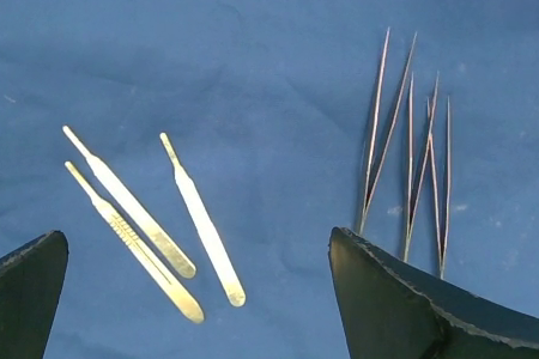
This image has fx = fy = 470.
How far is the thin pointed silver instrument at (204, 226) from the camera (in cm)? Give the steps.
Real size ≈ 12.7 cm
Edge pixels: (162, 133), (241, 306)
Size in pixels = √((241 - 162)² + (306 - 133)²) = 190 px
Depth = focal length · real size / size in pixels = 470 · 12.7 / 190 = 31.4 cm
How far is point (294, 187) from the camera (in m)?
0.301
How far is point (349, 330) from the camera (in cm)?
12.8
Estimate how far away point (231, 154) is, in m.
0.294
